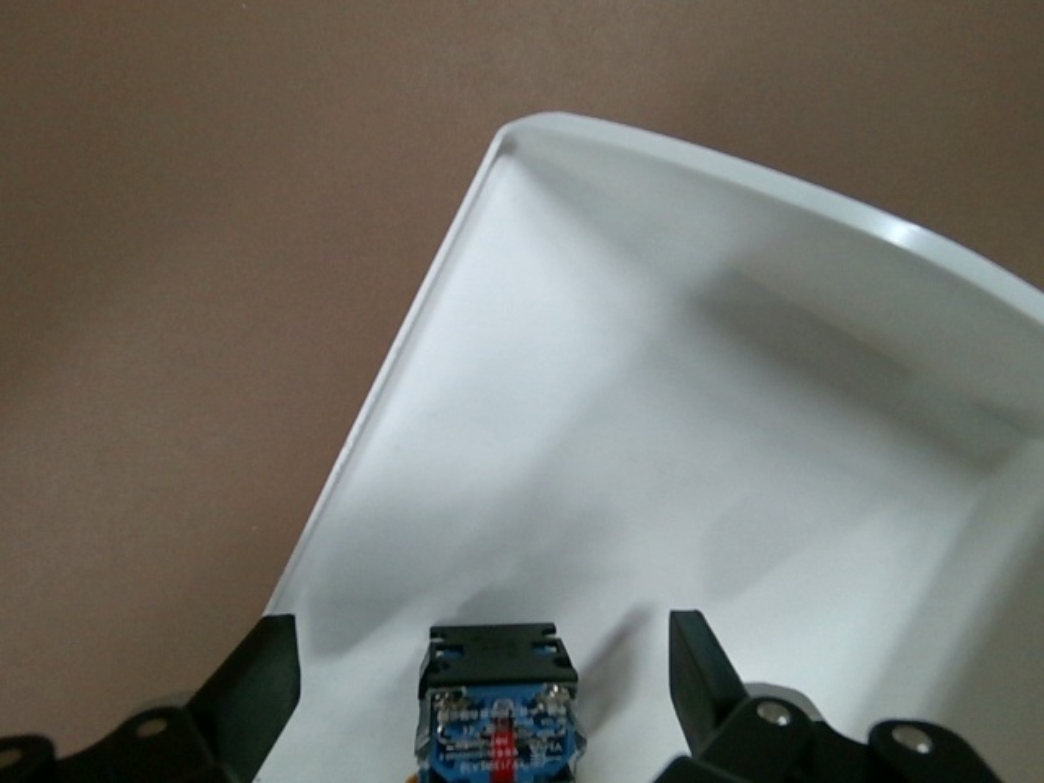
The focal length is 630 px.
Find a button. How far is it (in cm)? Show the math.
Location: (499, 700)
Edge pixels: (418, 703), (576, 703)
Apparent span = 576 − 418 = 158 px
True span ≈ 3.5 cm
Depth = focal length × true span / apparent span = 630 × 3.5 / 158 = 14.0 cm
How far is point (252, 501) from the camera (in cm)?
29.5
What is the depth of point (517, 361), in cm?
15.4
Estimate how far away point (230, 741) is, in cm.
11.4
